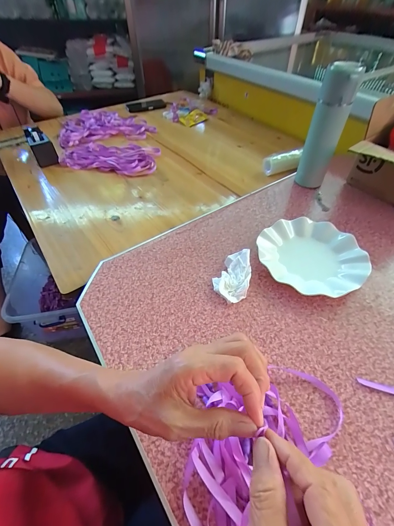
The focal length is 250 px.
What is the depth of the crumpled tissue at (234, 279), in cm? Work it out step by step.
Edges: (235, 253), (234, 303)
True size ~ 8.8 cm
Size in pixels = sqrt((235 - 234)**2 + (303 - 253)**2) = 50 px
Depth = focal length * true size / size in pixels = 250 * 8.8 / 50 = 44.0 cm
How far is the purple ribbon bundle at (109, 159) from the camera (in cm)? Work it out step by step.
Edges: (63, 152), (156, 164)
True size ~ 29.3 cm
Size in pixels = sqrt((156 - 63)**2 + (164 - 152)**2) = 94 px
Depth = focal length * true size / size in pixels = 250 * 29.3 / 94 = 77.9 cm
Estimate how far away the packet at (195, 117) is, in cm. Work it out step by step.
Edges: (180, 123), (205, 113)
True size ~ 10.4 cm
Size in pixels = sqrt((205 - 180)**2 + (123 - 113)**2) = 27 px
Depth = focal length * true size / size in pixels = 250 * 10.4 / 27 = 96.3 cm
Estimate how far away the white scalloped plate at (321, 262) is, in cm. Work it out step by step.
Edges: (260, 231), (363, 283)
True size ~ 21.1 cm
Size in pixels = sqrt((363 - 260)**2 + (283 - 231)**2) = 115 px
Depth = focal length * true size / size in pixels = 250 * 21.1 / 115 = 45.9 cm
